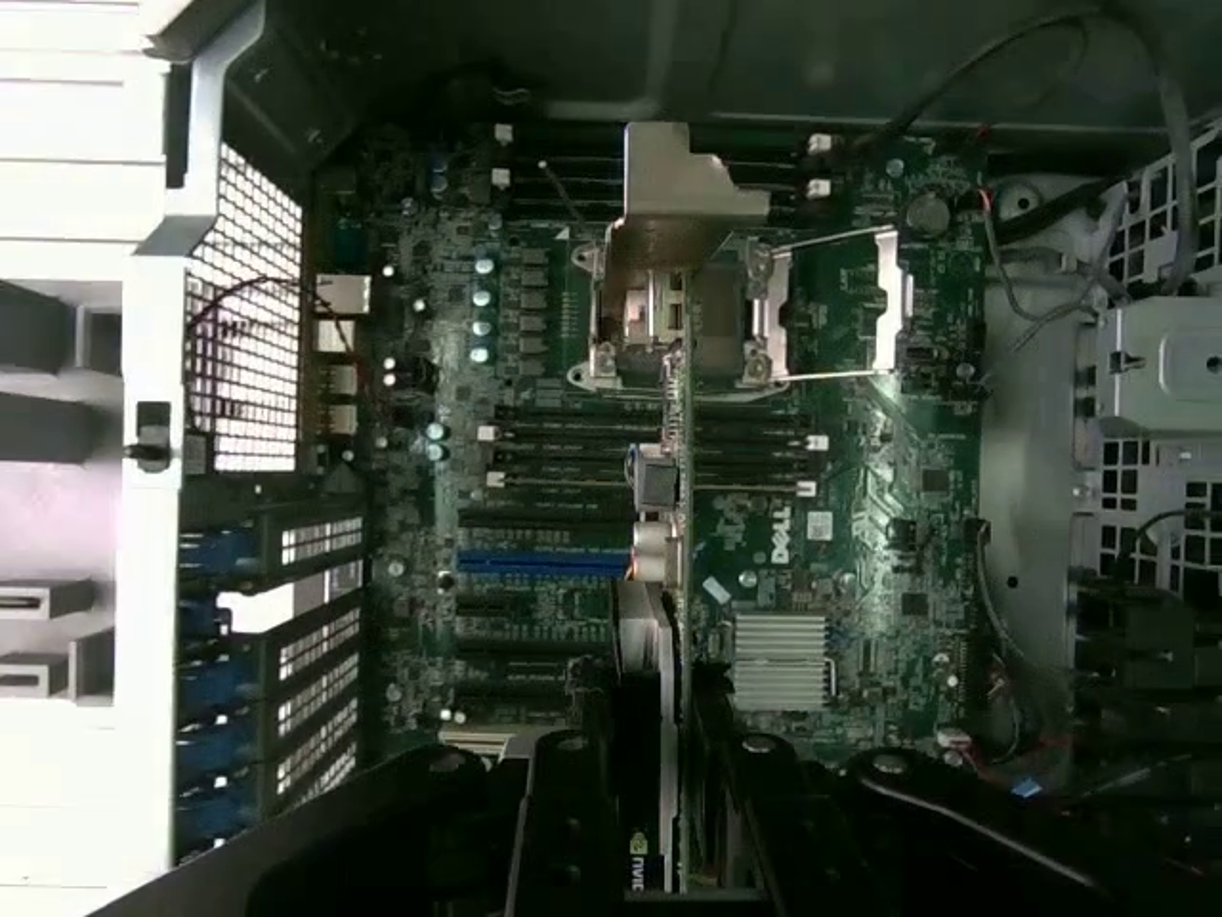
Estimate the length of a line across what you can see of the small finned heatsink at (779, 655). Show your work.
True size ≈ 4.5 cm
Edges: (779, 614), (779, 713)
Apparent size = 713 - 614 = 99 px
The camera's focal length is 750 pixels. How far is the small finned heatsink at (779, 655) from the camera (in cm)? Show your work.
Distance from the camera = focal length * true size / apparent size = 750 * 4.5 / 99 = 34.1 cm
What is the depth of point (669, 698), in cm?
13.6
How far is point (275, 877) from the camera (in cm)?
7.6
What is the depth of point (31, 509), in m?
0.36
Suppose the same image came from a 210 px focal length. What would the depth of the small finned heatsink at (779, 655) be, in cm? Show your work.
Distance from the camera = focal length * true size / apparent size = 210 * 4.5 / 99 = 9.5 cm
